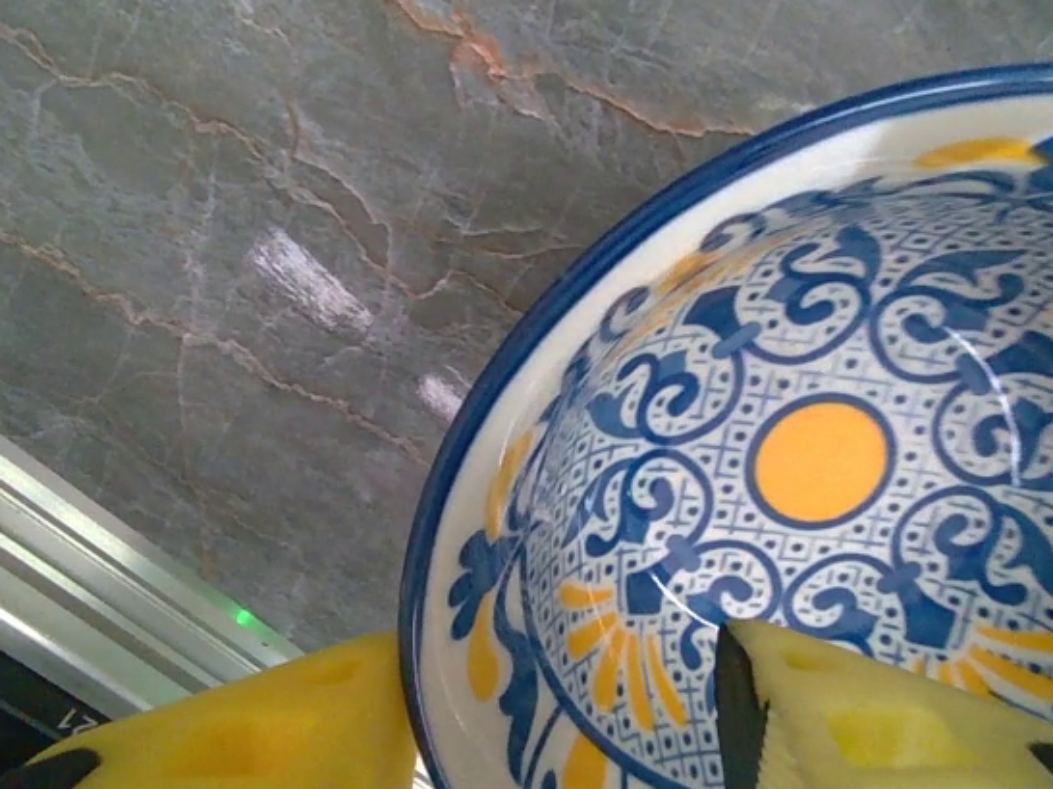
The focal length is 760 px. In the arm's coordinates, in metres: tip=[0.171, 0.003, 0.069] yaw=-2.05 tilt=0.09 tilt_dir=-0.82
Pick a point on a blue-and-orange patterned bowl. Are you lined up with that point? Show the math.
Blue-and-orange patterned bowl: at (857, 394)
Going straight down, the gripper lands at: (573, 548)
Error right in the image ~ 0.047 m
Error up in the image ~ 0.019 m
Image right, in the arm's axes = (cos(yaw), sin(yaw)) = (cos(-2.05), sin(-2.05)) = (-0.461, -0.887)
Image up, in the arm's axes = (-sin(yaw), cos(yaw)) = (0.887, -0.461)
Move = error right * image right + error up * image up = 0.047 * (-0.461, -0.887) + 0.019 * (0.887, -0.461) = (-0.005, -0.050) m
Target = tip + move = (0.171, 0.003) + (-0.005, -0.050) = (0.166, -0.047) m
Distance to move = sqrt((-0.005)**2 + (-0.050)**2) = 0.050 m
Lined up (within 0.02 m)? 0.050 >= 0.02, so no
